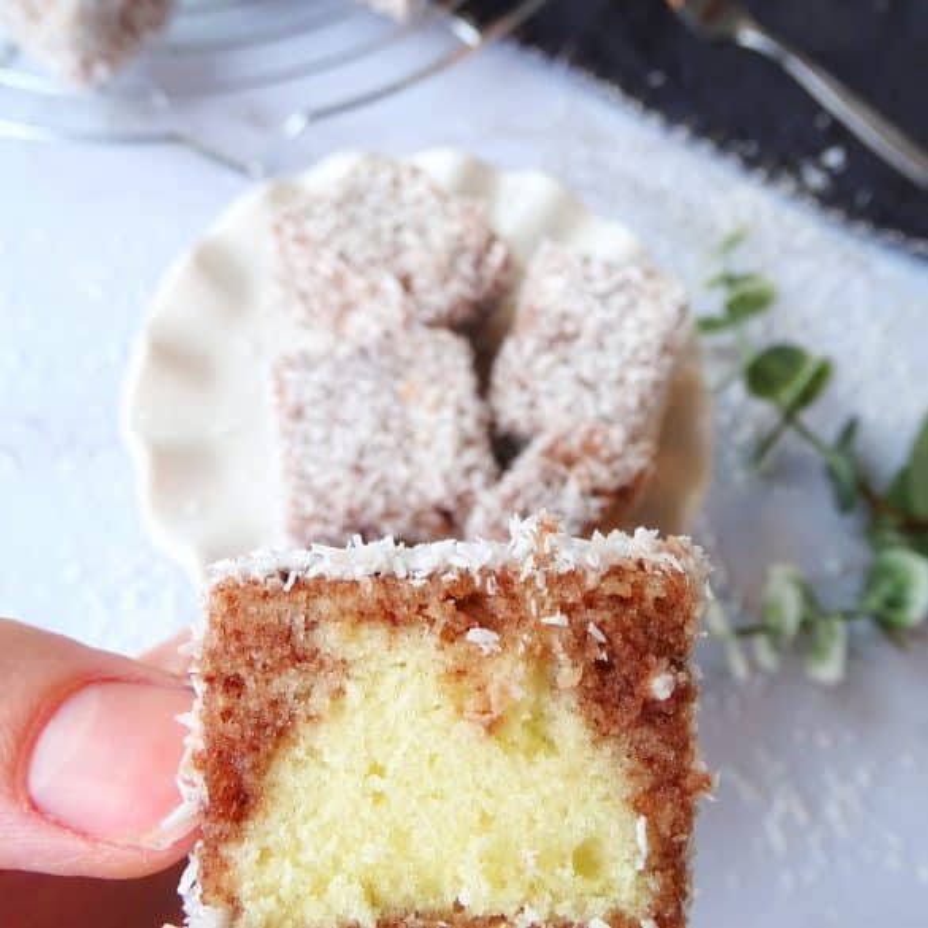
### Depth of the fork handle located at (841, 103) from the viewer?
26 inches

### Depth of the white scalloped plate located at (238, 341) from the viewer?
23 inches

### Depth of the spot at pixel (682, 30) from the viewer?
27 inches

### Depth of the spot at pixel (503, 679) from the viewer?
17 inches

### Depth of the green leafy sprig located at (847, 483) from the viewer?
24 inches

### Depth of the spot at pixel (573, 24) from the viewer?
27 inches

